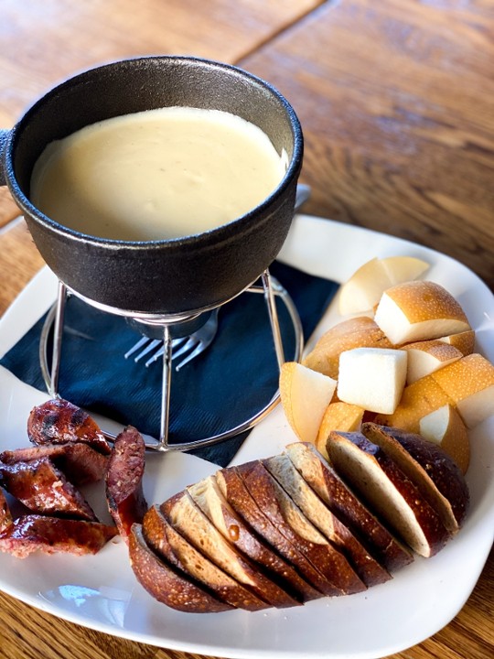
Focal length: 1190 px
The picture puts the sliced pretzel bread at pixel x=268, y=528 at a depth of 50.2 cm.
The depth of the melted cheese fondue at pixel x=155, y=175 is 57.5 cm.
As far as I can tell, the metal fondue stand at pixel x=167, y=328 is 58.3 cm from the camera.
